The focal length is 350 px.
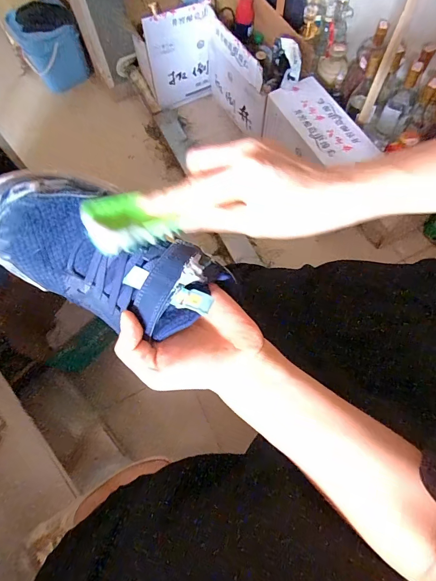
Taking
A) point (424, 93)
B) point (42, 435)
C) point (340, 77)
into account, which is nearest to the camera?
point (42, 435)

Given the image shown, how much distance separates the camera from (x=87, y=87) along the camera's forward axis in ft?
4.952

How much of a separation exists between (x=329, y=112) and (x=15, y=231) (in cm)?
108.4

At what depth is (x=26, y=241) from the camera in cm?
23.1

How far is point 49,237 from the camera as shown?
24.0cm

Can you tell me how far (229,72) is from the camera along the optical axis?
4.011 feet

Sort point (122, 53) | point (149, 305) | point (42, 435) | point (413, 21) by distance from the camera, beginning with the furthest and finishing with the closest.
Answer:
point (122, 53), point (413, 21), point (42, 435), point (149, 305)

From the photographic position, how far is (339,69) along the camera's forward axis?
1.299 m

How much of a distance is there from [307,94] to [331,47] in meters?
0.331

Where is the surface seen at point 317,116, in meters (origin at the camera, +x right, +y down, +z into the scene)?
(0.305, -0.537, 1.054)

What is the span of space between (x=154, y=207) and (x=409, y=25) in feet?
3.489

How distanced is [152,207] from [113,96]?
5.121ft

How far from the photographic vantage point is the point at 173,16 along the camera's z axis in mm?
1142

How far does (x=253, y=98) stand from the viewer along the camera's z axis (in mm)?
1167

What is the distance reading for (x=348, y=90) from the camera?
4.053ft

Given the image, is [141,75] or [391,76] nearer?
[391,76]

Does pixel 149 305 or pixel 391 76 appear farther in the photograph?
pixel 391 76

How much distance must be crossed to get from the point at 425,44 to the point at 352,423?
46.93 inches

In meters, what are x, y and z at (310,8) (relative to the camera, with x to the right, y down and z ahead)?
(0.342, -1.042, 1.246)

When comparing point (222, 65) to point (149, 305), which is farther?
point (222, 65)

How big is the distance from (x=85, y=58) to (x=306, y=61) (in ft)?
2.932

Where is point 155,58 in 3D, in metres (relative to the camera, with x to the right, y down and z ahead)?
(-0.240, -0.891, 1.290)

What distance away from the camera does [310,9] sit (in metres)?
1.244
